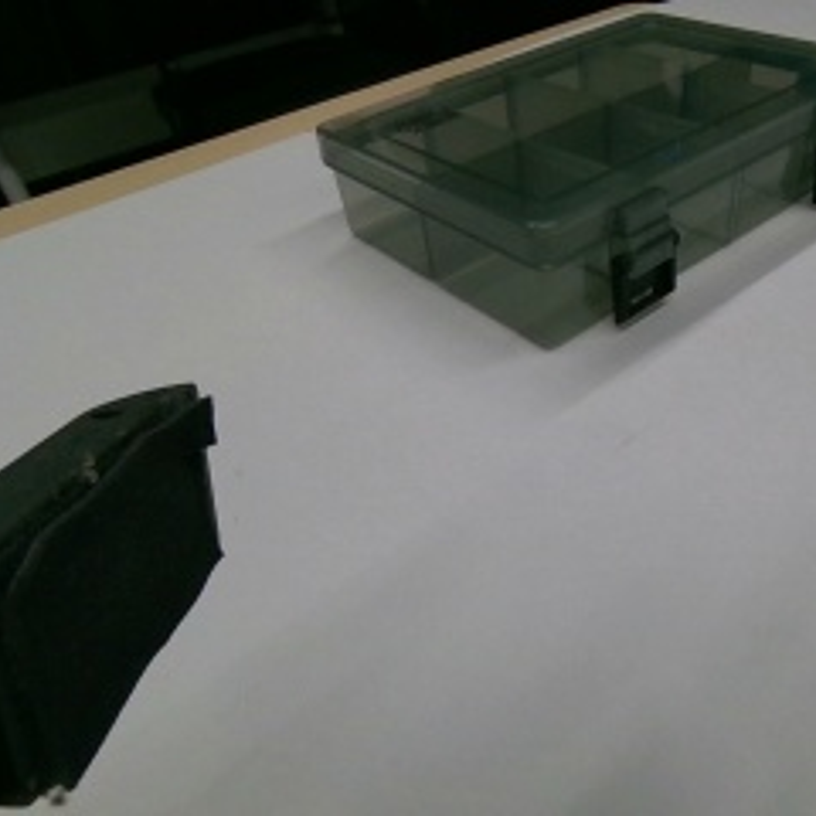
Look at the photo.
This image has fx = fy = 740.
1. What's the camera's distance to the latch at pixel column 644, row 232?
0.238 m
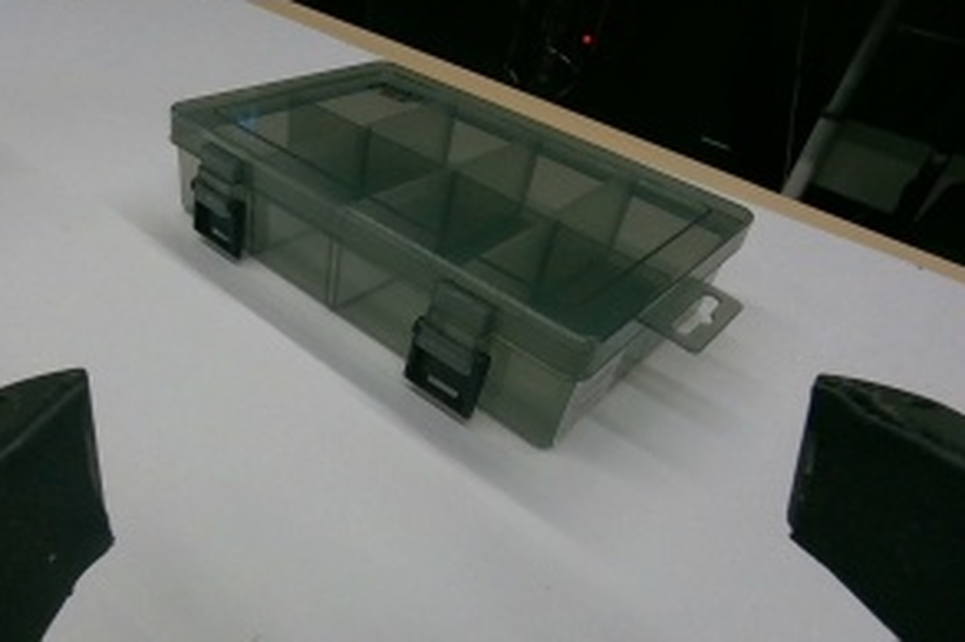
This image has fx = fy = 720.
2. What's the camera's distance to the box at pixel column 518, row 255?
0.253 m
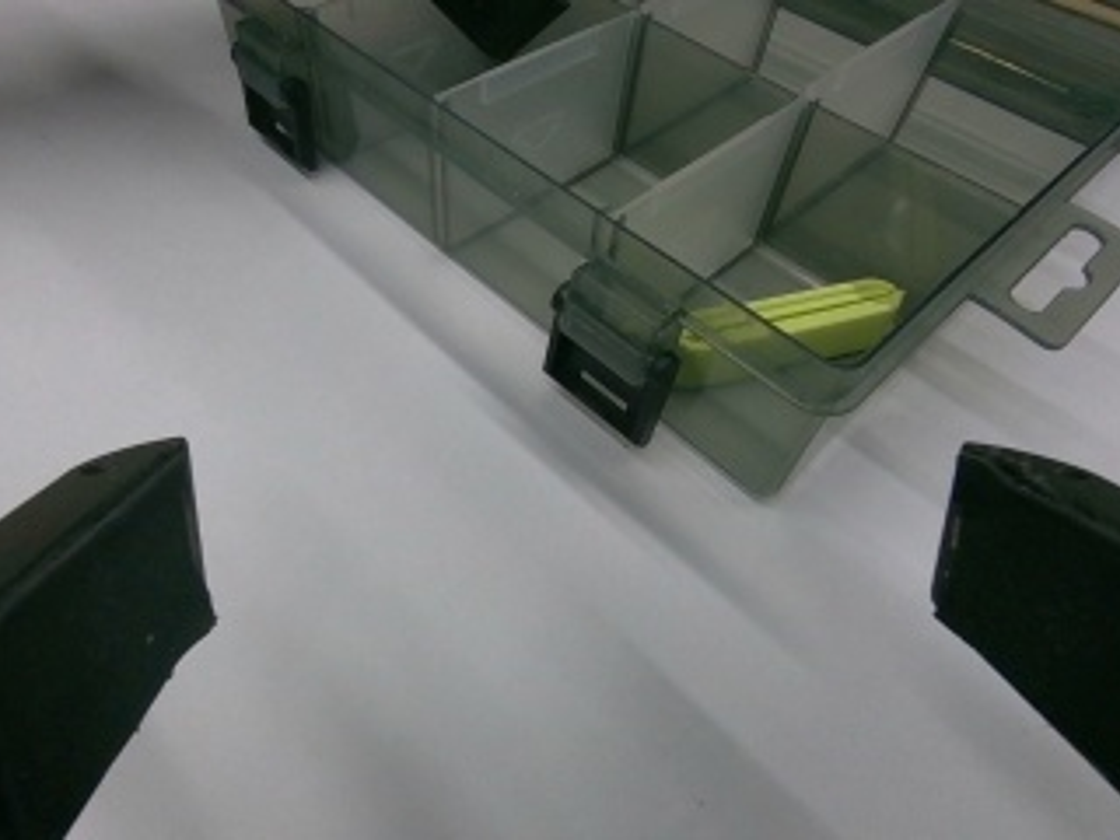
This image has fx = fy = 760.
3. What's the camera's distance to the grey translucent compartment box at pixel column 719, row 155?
0.150 m
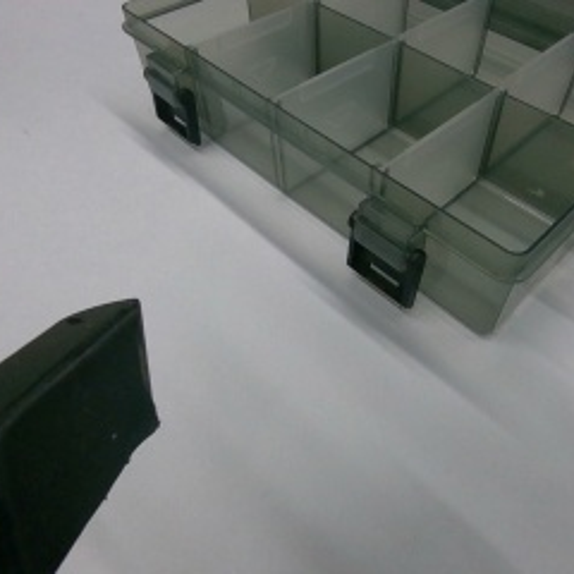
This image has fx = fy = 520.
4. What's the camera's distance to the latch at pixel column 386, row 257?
0.158 m
